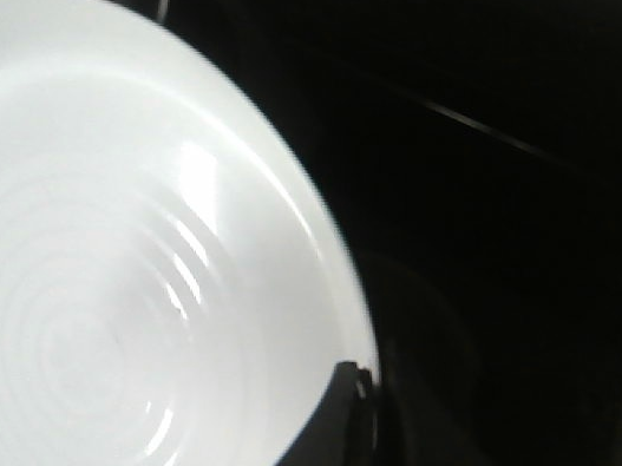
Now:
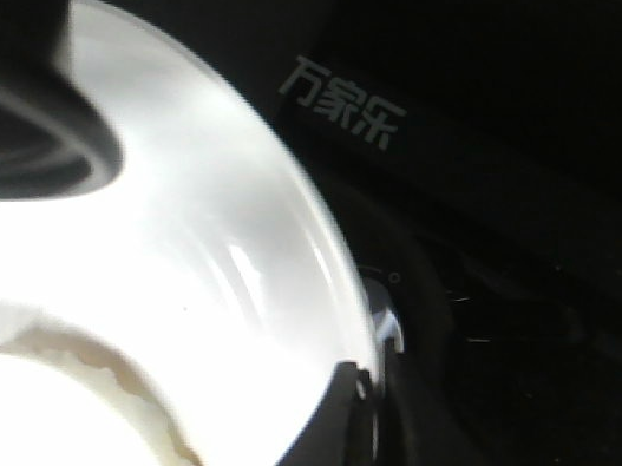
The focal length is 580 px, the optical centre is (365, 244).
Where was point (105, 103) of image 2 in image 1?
out of view
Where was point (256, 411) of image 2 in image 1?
out of view
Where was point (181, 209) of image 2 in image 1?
out of view
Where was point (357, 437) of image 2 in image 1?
on the gripper
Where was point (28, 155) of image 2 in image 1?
out of view
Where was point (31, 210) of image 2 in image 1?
out of view
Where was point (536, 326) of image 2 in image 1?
out of view
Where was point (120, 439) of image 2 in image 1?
out of view
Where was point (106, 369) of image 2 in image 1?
out of view
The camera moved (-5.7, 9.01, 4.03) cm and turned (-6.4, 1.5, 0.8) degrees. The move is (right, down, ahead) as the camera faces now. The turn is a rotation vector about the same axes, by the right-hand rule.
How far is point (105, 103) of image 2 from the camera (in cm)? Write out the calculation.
Match in image 1: out of view, so can't triangulate
Estimated depth: about 13.4 cm
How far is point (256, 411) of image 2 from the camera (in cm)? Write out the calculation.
Match in image 1: out of view, so can't triangulate
Estimated depth: about 14.4 cm
